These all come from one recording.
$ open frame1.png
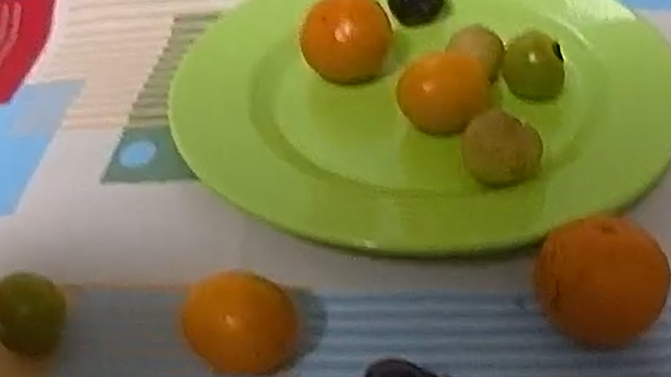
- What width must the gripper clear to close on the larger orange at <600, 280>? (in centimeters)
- about 4.1 cm
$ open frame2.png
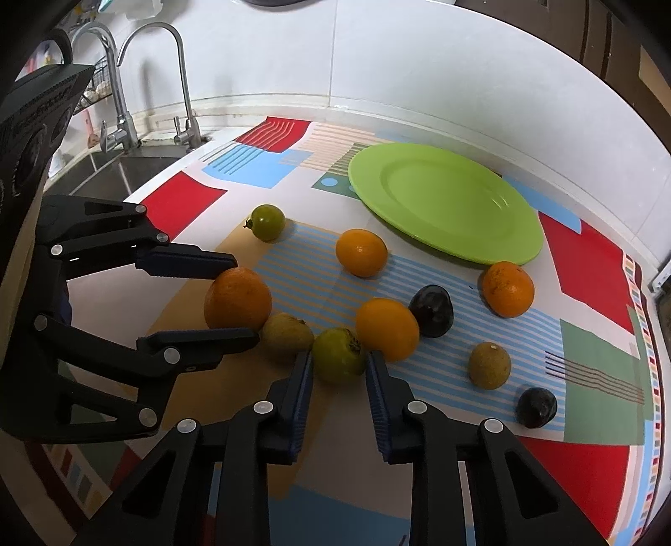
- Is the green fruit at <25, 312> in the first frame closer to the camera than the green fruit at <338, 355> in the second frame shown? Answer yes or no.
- no
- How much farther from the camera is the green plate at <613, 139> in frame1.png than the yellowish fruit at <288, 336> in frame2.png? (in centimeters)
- 15.1 cm
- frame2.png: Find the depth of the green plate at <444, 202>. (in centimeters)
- about 24.2 cm
